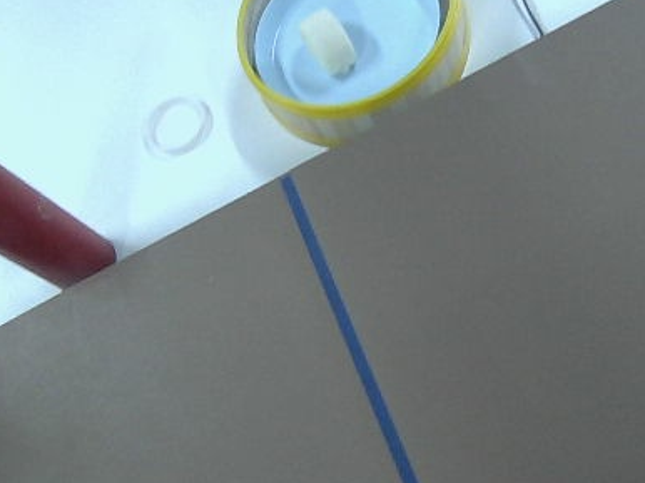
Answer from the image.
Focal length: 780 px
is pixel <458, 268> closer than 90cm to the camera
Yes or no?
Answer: yes
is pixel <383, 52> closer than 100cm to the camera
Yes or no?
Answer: yes
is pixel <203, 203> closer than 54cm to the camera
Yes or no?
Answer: no
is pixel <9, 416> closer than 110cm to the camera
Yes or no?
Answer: yes
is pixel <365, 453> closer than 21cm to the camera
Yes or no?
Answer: no
